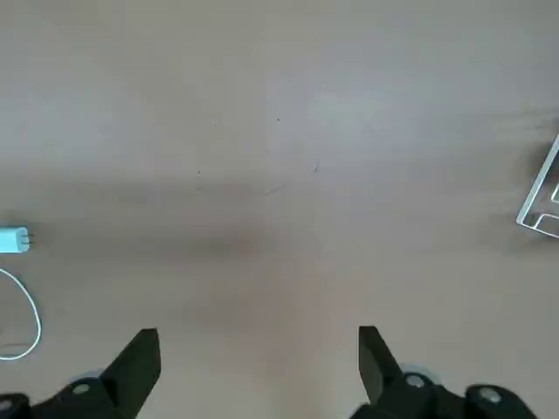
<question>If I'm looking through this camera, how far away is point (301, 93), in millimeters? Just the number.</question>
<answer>532</answer>
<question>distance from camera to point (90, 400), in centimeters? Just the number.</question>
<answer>9.1</answer>
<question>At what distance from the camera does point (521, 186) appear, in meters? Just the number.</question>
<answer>0.551</answer>
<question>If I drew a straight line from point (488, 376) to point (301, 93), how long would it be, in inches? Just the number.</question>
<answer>23.9</answer>
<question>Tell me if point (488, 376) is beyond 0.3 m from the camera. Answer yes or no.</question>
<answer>yes</answer>
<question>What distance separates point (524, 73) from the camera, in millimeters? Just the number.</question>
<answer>518</answer>
